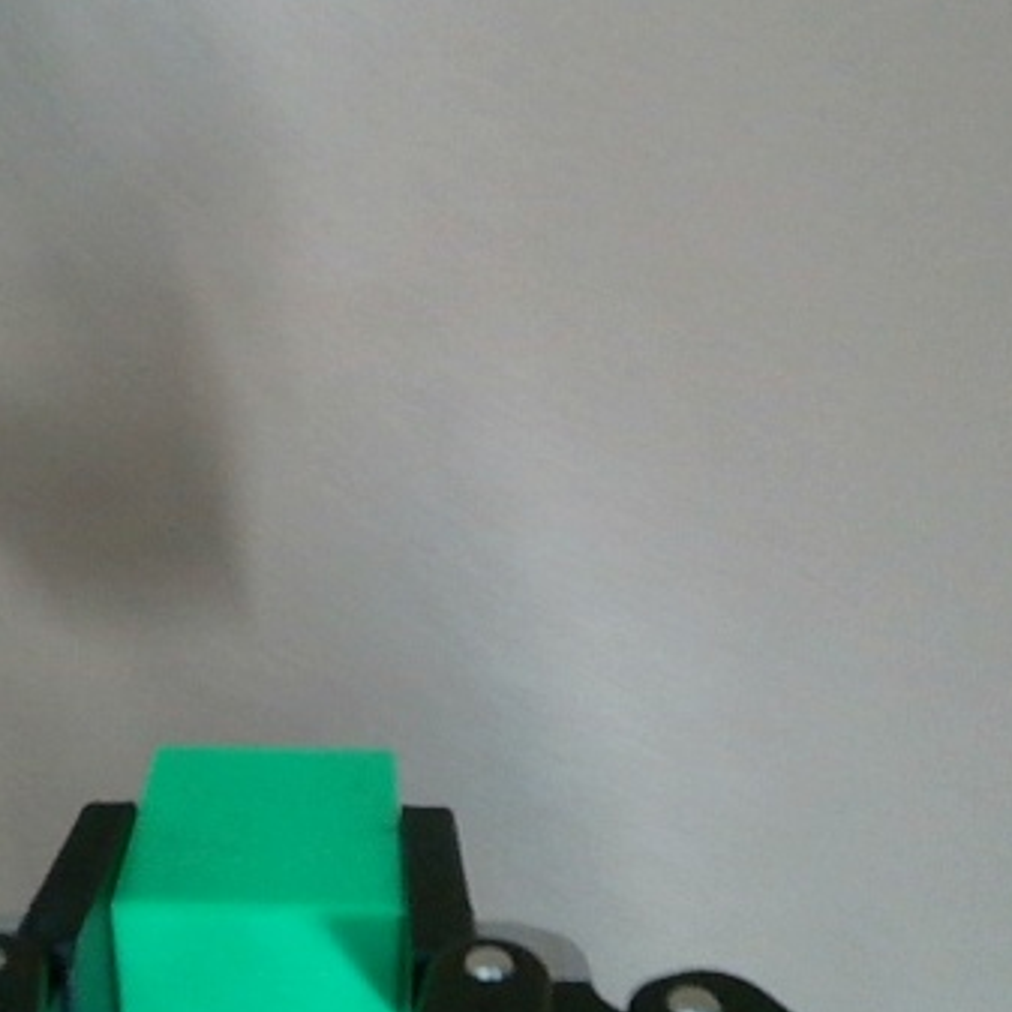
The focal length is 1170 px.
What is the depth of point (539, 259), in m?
0.212
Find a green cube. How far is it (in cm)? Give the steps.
Location: (259, 890)
Opposite edges: (118, 939), (406, 939)
Span in pixels = 406 − 118 = 288 px
Actual span ≈ 3.2 cm
Distance from the camera = focal length × actual span / span in pixels = 1170 × 3.2 / 288 = 13.0 cm
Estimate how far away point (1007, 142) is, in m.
0.215
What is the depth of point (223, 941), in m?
0.127
